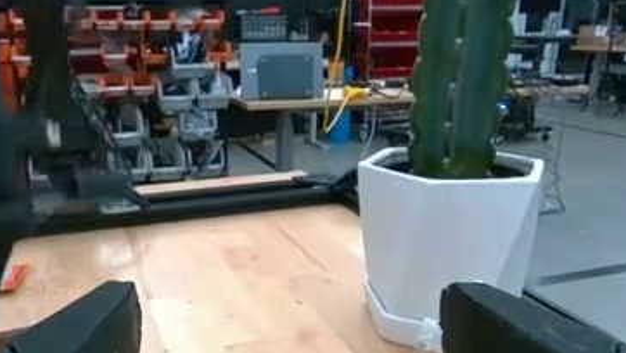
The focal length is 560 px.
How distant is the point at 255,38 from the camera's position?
2.473 meters

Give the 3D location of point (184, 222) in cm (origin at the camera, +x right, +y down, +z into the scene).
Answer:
(-16.8, 6.0, 70.7)

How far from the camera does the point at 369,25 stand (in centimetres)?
460.9

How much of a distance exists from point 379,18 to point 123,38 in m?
2.965

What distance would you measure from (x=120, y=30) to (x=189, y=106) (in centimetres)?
39.9

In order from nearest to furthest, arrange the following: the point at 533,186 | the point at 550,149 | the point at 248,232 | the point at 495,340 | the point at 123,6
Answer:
the point at 495,340, the point at 533,186, the point at 248,232, the point at 123,6, the point at 550,149

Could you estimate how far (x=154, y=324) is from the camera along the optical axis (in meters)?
0.465

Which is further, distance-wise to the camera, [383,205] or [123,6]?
[123,6]

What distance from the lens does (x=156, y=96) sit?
222.0 centimetres

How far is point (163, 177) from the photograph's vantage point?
2.264 m

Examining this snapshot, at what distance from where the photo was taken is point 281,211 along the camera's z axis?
0.766 meters

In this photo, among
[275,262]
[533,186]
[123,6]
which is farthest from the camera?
[123,6]

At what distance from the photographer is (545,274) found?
254.1 cm

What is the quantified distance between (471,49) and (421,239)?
13.9 cm

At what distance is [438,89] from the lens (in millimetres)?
430

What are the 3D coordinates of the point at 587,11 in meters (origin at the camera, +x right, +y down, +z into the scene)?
(2.326, -1.414, 5.192)

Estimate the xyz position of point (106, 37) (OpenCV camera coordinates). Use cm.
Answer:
(-81.6, -55.0, 212.7)

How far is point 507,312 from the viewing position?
90 millimetres

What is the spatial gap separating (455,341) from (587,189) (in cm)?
404.8

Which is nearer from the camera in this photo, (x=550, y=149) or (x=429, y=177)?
(x=429, y=177)

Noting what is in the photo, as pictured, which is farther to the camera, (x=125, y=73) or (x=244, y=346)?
(x=125, y=73)

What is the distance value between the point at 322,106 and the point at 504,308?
2.325 metres

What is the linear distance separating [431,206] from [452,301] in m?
0.310
